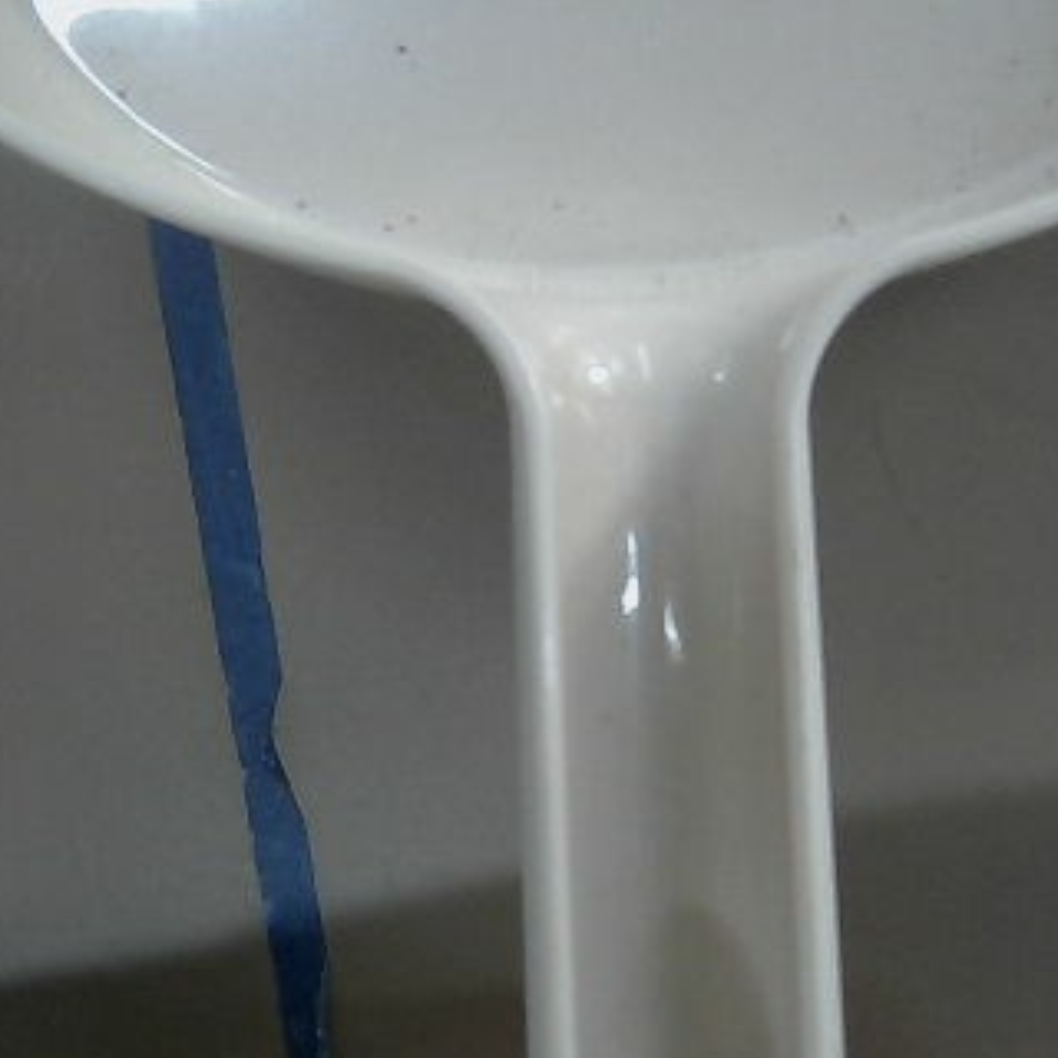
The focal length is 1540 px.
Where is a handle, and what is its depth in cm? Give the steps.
Pixel: (679, 884)
Edges: (528, 877), (832, 867)
Span in pixels = √((832 − 528)² + (877 − 867)²) = 304 px
Actual span ≈ 2.9 cm
Distance = focal length × actual span ÷ span in pixels = 1540 × 2.9 ÷ 304 = 14.7 cm
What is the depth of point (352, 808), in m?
0.264
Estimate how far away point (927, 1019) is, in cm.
26.9
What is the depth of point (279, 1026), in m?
0.273
